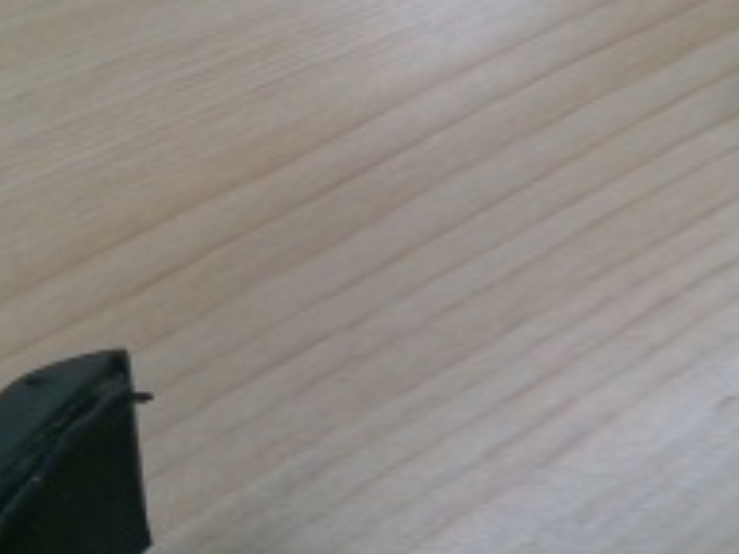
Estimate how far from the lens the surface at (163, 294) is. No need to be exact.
14 cm

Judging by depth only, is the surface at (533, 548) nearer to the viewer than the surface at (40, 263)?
yes

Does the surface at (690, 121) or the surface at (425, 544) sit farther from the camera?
the surface at (690, 121)

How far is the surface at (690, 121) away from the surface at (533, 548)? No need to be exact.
9 cm

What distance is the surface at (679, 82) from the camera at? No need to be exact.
17 cm

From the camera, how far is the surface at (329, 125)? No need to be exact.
17 cm

